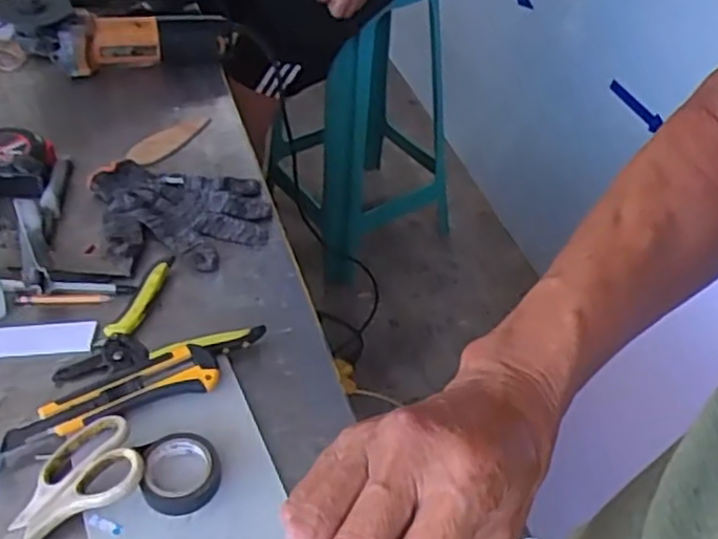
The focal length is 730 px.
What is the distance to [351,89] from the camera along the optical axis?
182.8 cm

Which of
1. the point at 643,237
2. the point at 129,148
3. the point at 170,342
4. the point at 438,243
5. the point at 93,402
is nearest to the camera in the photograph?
the point at 643,237

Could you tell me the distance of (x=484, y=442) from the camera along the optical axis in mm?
263

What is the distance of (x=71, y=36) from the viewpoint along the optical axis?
0.90 m

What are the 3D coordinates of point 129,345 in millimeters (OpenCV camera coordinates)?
(-197, 65, 625)

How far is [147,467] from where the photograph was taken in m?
0.53

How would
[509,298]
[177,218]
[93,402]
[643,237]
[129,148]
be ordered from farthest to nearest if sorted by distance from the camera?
[509,298], [129,148], [177,218], [93,402], [643,237]

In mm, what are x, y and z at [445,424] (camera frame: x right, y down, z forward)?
(32, 57, 268)

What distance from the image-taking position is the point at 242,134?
0.87 m

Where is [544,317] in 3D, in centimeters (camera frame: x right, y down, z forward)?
(8.9, 2.3, 34.9)

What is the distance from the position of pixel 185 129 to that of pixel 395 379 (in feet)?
2.71

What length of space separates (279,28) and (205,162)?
440 mm

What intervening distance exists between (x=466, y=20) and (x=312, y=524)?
1524 millimetres

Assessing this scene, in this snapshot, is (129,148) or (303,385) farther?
(129,148)

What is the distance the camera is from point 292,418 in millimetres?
590

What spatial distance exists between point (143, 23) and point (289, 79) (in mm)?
410

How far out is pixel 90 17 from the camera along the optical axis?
92.4 cm

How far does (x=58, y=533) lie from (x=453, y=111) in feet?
5.07

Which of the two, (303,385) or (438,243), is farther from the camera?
(438,243)

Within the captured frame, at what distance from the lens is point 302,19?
1.20m

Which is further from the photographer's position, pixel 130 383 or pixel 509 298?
pixel 509 298

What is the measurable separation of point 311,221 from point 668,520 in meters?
1.59

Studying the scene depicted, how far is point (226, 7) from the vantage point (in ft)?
3.69
